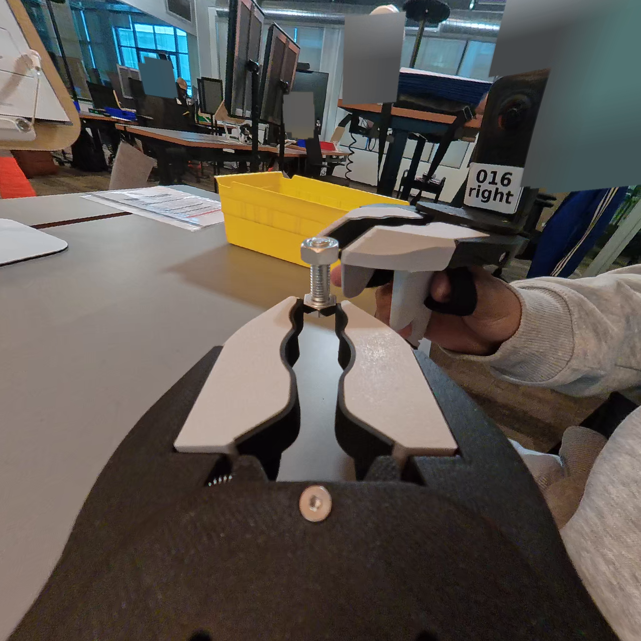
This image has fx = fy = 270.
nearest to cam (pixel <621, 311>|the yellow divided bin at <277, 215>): pixel <621, 311>
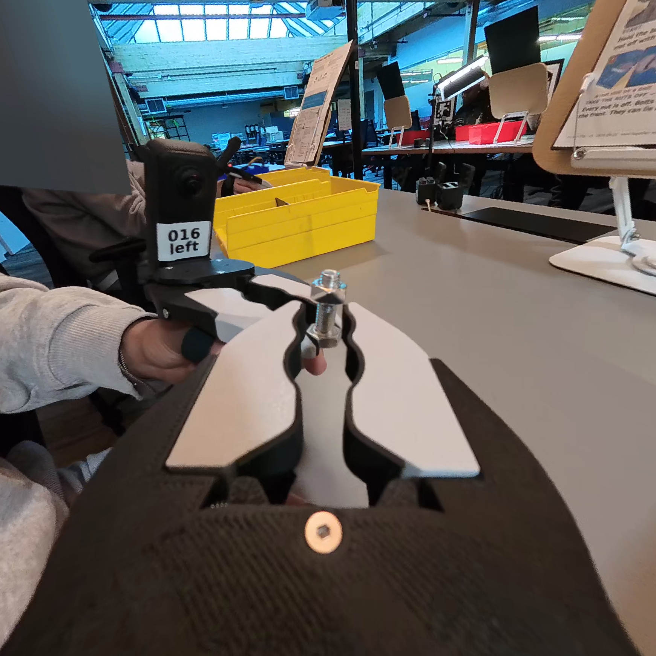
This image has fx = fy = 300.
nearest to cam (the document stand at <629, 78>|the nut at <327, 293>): nut
